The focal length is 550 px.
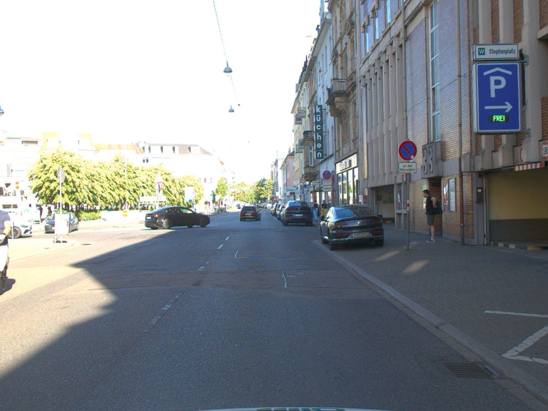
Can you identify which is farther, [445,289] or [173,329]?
[445,289]

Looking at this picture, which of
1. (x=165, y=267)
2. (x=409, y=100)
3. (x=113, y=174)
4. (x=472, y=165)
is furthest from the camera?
(x=113, y=174)

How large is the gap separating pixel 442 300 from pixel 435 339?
8.08 ft

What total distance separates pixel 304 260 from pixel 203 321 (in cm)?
837

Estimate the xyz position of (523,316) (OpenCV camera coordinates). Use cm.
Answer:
(328, 139, 728)

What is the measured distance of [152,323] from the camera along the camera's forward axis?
7.13 meters

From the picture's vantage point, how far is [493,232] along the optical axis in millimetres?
17114

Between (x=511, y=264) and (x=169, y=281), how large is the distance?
24.3 ft

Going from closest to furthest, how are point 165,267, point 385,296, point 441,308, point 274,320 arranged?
point 274,320, point 441,308, point 385,296, point 165,267

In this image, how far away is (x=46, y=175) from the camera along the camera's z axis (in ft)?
172

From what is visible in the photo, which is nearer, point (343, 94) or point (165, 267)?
point (165, 267)

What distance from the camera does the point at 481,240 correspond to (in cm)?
1686

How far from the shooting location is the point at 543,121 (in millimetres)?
12913

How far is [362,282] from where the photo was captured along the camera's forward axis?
37.6 ft

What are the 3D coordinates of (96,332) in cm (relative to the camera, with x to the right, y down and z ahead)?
(-221, 150, 688)

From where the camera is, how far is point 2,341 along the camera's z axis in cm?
660

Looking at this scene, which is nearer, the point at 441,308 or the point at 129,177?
the point at 441,308

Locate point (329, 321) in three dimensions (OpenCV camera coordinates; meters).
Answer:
(0.76, 1.50, 7.54)

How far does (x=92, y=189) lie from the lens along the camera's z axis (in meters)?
65.5

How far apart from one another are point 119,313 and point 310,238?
1721 cm

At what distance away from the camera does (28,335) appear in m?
6.90

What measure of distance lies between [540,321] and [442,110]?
13480 mm

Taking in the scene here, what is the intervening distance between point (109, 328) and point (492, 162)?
39.9 ft
